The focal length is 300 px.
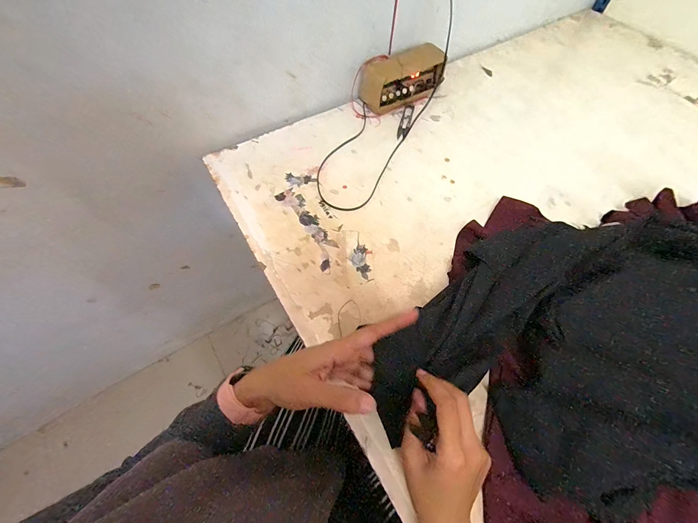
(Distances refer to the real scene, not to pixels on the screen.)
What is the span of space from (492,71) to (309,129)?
1.596 ft

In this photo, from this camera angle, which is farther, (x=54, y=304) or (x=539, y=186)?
(x=54, y=304)

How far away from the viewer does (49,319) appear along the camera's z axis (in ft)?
2.553

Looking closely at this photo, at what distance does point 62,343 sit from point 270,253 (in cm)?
83.3

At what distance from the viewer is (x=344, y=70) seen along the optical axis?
0.628 metres

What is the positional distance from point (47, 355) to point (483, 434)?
3.808 feet

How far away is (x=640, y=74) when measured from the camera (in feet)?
2.417

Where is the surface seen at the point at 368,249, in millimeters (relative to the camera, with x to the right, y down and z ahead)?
(32, -21, 509)

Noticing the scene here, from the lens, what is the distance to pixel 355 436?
14.70 inches

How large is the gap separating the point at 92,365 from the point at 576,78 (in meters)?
1.628

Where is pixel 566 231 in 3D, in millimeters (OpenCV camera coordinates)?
(337, -47, 464)

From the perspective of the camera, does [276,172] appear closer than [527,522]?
No

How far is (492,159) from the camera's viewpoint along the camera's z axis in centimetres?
60.5

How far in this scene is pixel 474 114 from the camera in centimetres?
66.4

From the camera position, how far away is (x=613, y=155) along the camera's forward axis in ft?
1.972

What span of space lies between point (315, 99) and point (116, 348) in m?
1.003

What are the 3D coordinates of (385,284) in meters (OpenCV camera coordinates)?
(0.059, 0.036, 0.479)

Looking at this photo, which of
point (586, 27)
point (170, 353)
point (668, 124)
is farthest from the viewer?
point (170, 353)

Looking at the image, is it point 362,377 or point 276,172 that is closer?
point 362,377

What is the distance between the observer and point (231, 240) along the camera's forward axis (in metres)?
0.927

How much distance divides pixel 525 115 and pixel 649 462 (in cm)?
63.5

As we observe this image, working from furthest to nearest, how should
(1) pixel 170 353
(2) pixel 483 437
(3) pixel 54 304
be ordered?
(1) pixel 170 353
(3) pixel 54 304
(2) pixel 483 437

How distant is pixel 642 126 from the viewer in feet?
2.084
